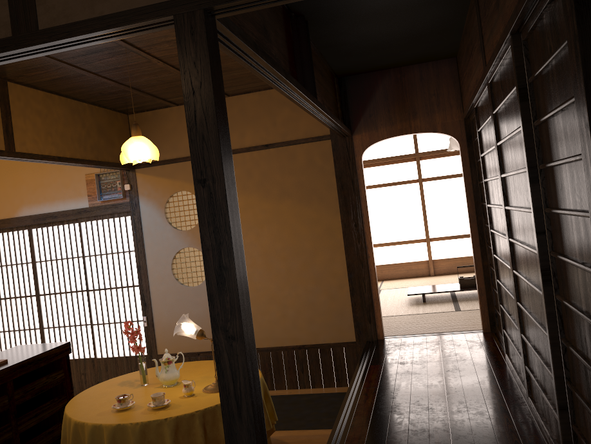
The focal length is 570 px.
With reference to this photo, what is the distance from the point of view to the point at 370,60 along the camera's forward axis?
5.04m

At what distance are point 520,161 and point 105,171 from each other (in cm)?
462

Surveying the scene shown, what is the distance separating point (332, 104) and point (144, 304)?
293 cm

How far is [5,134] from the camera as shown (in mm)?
4203

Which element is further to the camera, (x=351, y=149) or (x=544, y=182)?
(x=351, y=149)

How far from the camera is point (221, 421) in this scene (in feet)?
11.1

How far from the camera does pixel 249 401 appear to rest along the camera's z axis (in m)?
1.80

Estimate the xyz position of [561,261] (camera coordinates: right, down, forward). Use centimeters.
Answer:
(112, 17, 243)

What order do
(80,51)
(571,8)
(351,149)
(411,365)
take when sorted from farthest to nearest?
(351,149) → (411,365) → (80,51) → (571,8)

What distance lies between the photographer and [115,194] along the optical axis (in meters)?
6.14

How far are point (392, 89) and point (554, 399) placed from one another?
11.3ft

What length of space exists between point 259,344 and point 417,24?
343 centimetres

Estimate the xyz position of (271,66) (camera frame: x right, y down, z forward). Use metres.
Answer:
(-0.11, -0.71, 2.59)

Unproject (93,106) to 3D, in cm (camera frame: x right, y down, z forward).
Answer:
(-195, -111, 544)

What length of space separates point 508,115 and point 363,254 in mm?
2756

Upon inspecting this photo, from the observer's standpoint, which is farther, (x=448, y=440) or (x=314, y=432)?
(x=314, y=432)

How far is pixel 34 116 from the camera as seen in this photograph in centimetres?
456

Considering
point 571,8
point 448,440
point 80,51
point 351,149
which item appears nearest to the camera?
point 571,8

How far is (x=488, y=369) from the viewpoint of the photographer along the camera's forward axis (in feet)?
14.1

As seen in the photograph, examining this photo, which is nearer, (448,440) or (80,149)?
(448,440)

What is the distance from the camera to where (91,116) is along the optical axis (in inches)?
212

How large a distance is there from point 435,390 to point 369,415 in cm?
58

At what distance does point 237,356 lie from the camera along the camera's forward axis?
1.80 meters
